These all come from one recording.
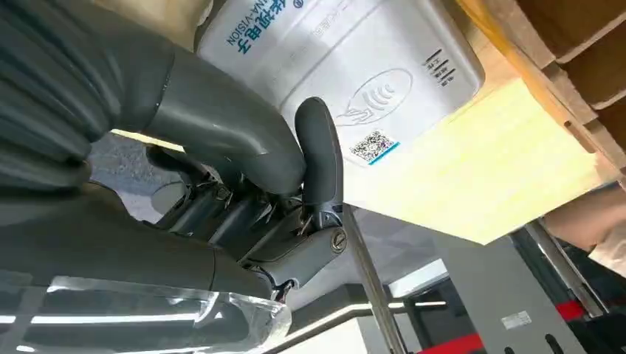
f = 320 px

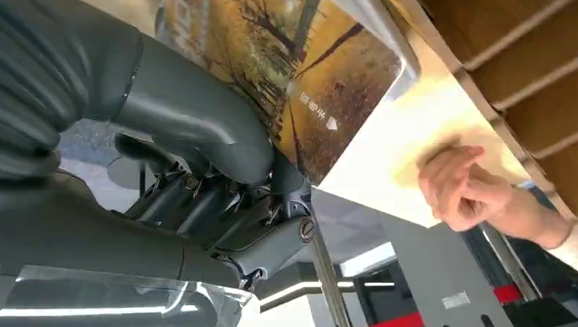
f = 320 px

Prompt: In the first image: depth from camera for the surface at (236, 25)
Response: 12 centimeters

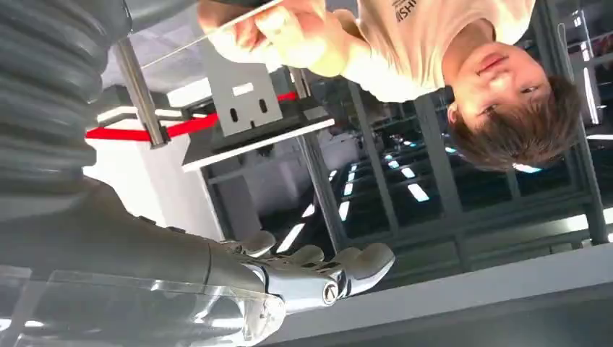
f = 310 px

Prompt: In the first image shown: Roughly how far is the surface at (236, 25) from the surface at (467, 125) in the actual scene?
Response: 20 centimeters

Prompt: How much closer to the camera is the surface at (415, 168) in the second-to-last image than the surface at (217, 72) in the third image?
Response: 63 centimeters

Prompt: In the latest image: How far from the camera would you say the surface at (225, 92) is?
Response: 97 centimeters

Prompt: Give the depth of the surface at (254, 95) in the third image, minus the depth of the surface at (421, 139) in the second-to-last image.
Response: 67 centimeters

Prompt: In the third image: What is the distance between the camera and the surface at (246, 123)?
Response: 97 centimeters

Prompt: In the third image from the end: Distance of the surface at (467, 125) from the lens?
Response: 25 centimeters

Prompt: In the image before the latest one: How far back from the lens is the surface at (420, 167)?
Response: 35 centimeters

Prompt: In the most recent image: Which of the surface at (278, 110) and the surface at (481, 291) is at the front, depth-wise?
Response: the surface at (278, 110)

